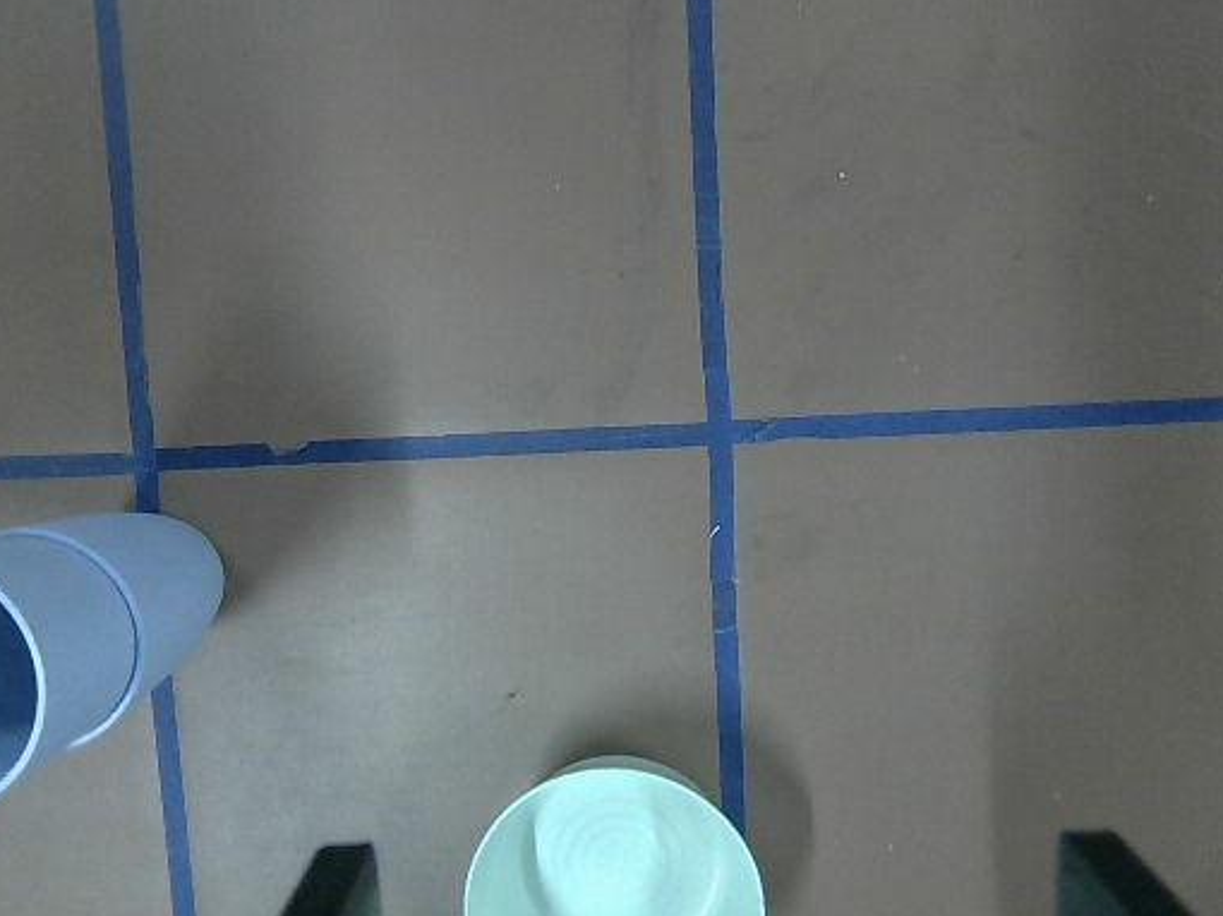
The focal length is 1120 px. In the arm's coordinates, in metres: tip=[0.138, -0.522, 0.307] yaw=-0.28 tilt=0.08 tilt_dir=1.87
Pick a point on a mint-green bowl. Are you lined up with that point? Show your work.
Mint-green bowl: pixel (615, 910)
Spot straight below the gripper: (693, 566)
Gap right in the image: about -0.037 m
Gap up in the image: about -0.151 m
Image right, in the arm's axes = (cos(yaw), sin(yaw)) = (cos(-0.28), sin(-0.28)) = (0.961, -0.276)
Image up, in the arm's axes = (-sin(yaw), cos(yaw)) = (0.276, 0.961)
Move = gap right * image right + gap up * image up = -0.037 * (0.961, -0.276) + (-0.151) * (0.276, 0.961) = (-0.077, -0.135) m
Target = tip + move = (0.138, -0.522) + (-0.077, -0.135) = (0.061, -0.657) m
Length of the move = sqrt((-0.077)^2 + (-0.135)^2) = 0.155 m
Lined up (within 0.02 m)? 0.155 >= 0.02, so no
